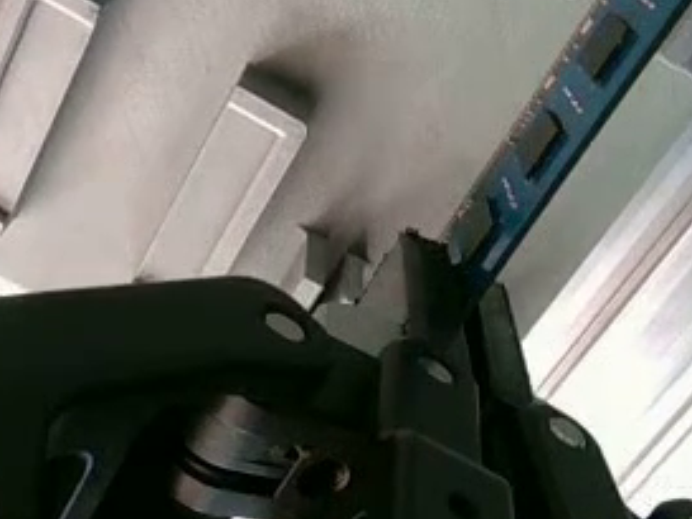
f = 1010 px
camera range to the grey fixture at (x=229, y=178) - 0.22 metres
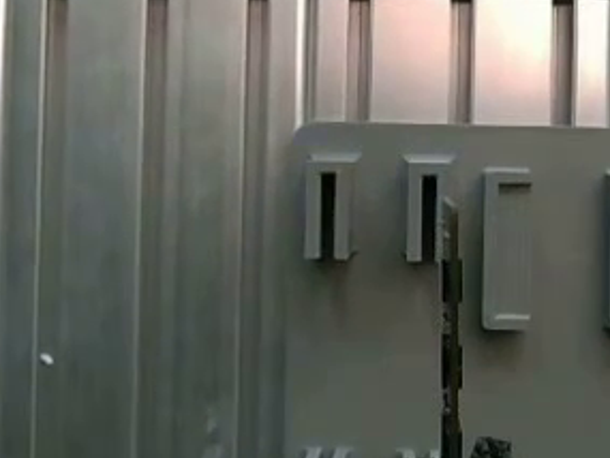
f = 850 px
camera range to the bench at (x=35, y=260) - 0.34 metres
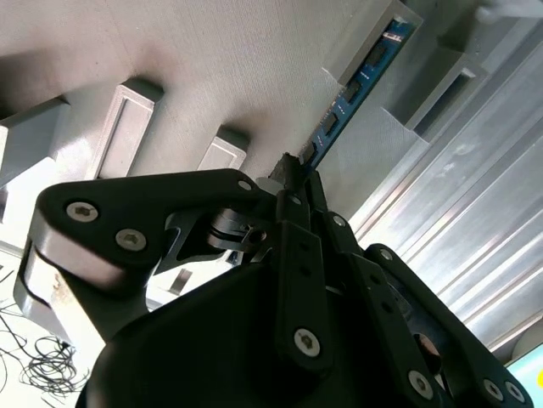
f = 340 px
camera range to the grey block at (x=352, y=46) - 0.14 metres
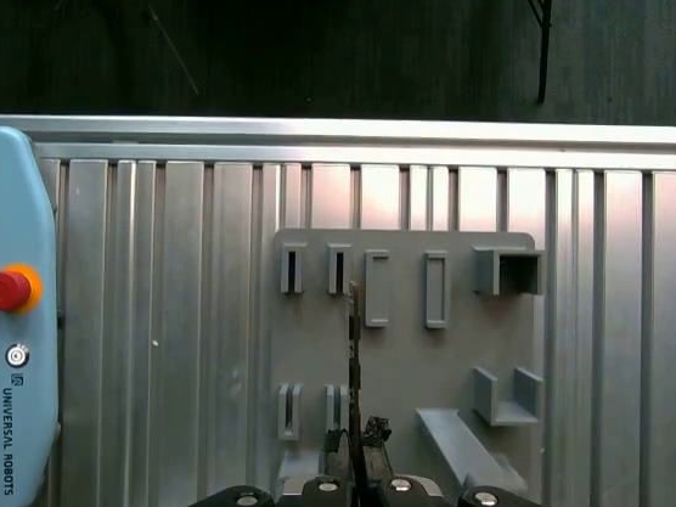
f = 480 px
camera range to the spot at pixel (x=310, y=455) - 0.37 metres
